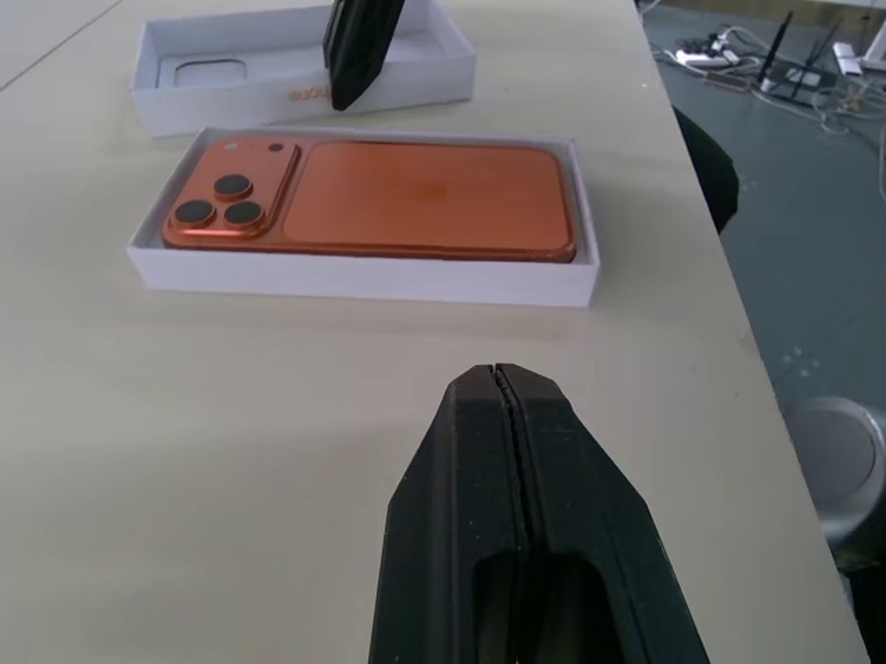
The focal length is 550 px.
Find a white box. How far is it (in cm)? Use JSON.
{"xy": [493, 282], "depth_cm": 20.2}
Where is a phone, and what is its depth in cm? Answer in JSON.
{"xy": [296, 194], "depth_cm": 21.6}
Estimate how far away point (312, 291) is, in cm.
21.1
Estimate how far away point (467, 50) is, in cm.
31.0
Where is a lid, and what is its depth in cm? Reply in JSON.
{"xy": [362, 26], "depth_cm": 26.1}
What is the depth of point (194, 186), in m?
0.216
